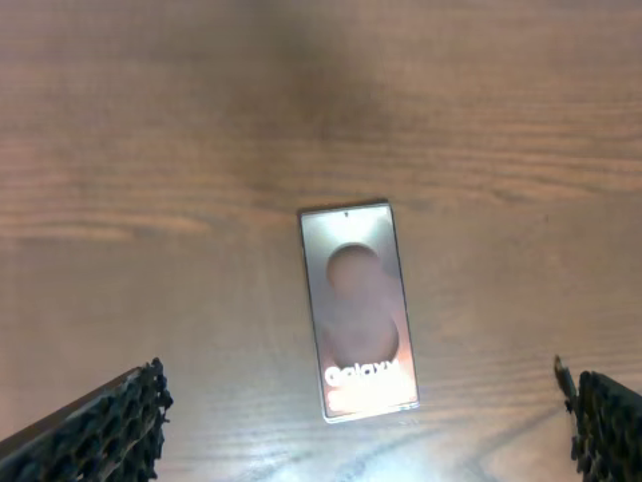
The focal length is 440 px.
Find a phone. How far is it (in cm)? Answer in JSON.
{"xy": [357, 301], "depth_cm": 35.2}
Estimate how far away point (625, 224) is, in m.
0.409
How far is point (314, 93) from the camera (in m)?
0.373
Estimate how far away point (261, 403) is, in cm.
33.7
